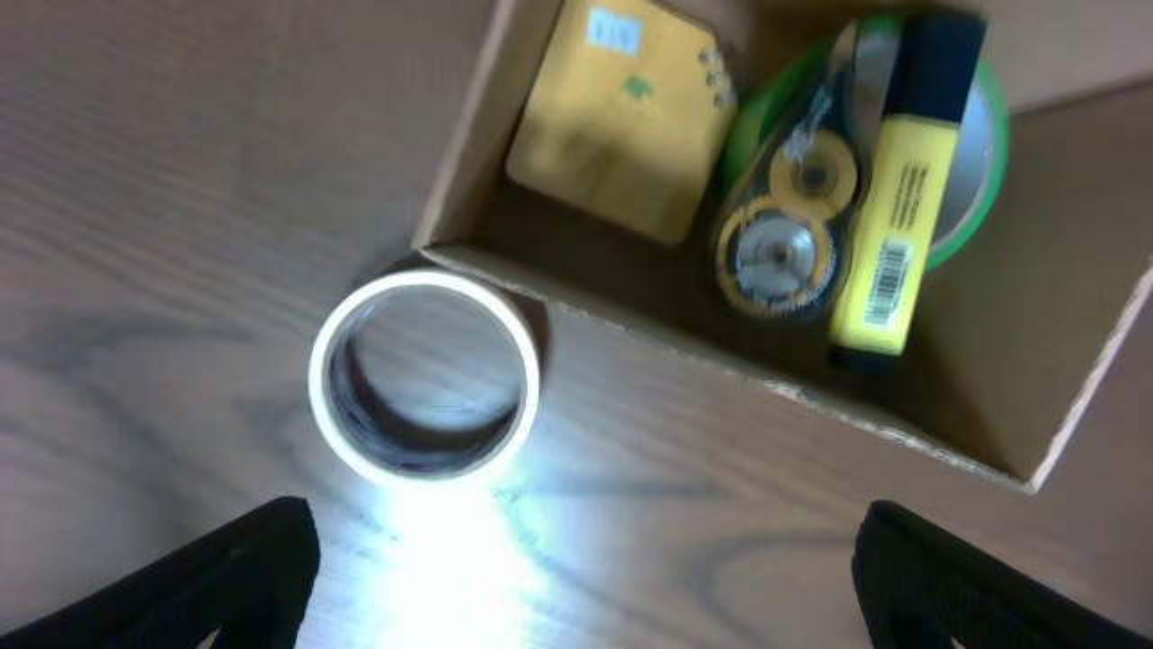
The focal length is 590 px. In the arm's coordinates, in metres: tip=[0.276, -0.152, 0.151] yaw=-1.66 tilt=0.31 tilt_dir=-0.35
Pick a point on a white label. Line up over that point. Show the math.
White label: at (615, 29)
Spot straight below the gripper: (548, 345)
Gap right in the picture ~ 0.025 m
Gap up in the picture ~ 0.127 m
Picture right, in the arm's axes = (cos(yaw), sin(yaw)) = (cos(-1.66), sin(-1.66)) = (-0.089, -0.996)
Picture up, in the arm's axes = (-sin(yaw), cos(yaw)) = (0.996, -0.089)
Move = gap right * picture right + gap up * picture up = 0.025 * (-0.089, -0.996) + 0.127 * (0.996, -0.089) = (0.124, -0.036) m
New position = tip + move = (0.276, -0.152) + (0.124, -0.036) = (0.400, -0.188) m
Distance to move = sqrt(0.124**2 + (-0.036)**2) = 0.129 m
Lined up before the move (within 0.02 m)? 0.129 >= 0.02, so no
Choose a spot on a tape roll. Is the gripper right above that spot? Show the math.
Tape roll: at (390, 460)
Spot straight below the gripper: (548, 345)
Gap right in the picture ~ -0.066 m
Gap up in the picture ~ -0.045 m
Picture right, in the arm's axes = (cos(yaw), sin(yaw)) = (cos(-1.66), sin(-1.66)) = (-0.089, -0.996)
Picture up, in the arm's axes = (-sin(yaw), cos(yaw)) = (0.996, -0.089)
Move = gap right * picture right + gap up * picture up = -0.066 * (-0.089, -0.996) + (-0.045) * (0.996, -0.089) = (-0.039, 0.070) m
New position = tip + move = (0.276, -0.152) + (-0.039, 0.070) = (0.237, -0.082) m
Distance to move = sqrt((-0.039)**2 + 0.070**2) = 0.080 m
Lined up (within 0.02 m)? 0.080 >= 0.02, so no
